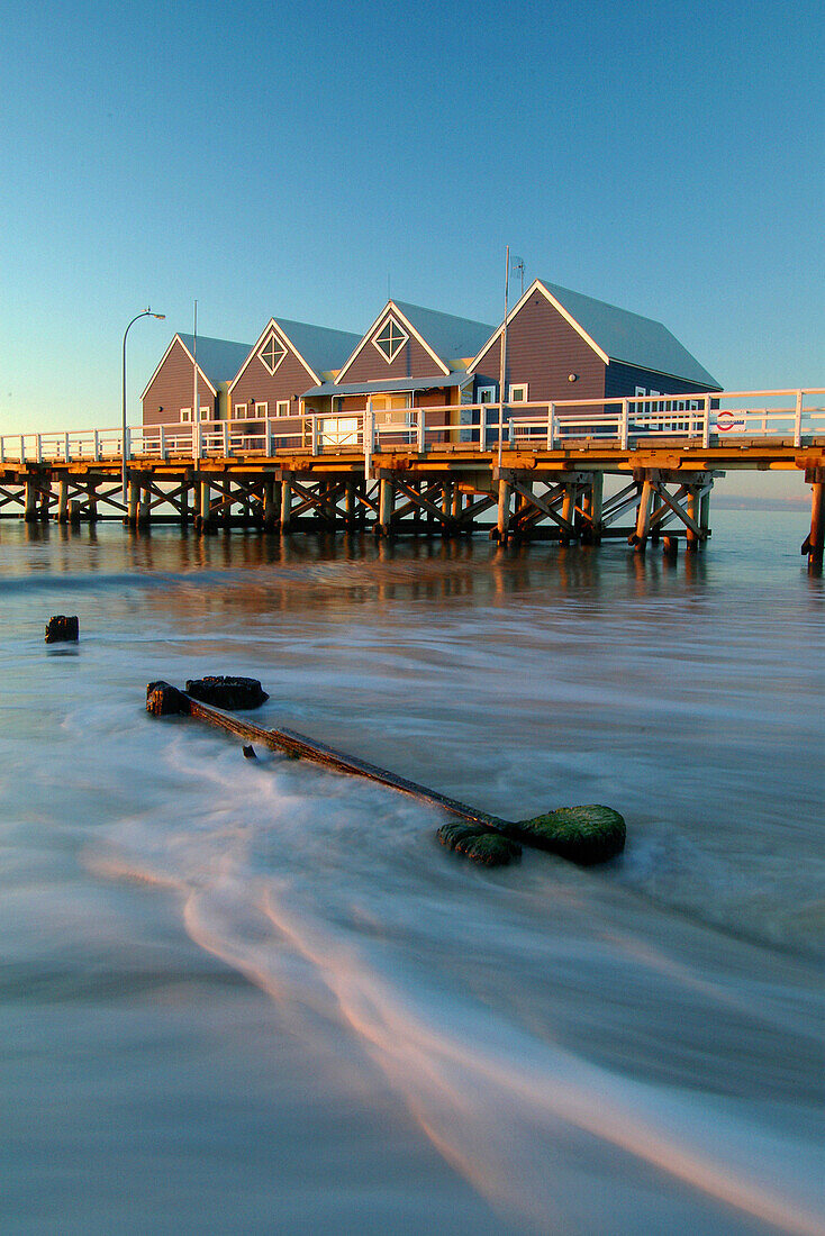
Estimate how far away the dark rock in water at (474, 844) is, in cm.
341.0
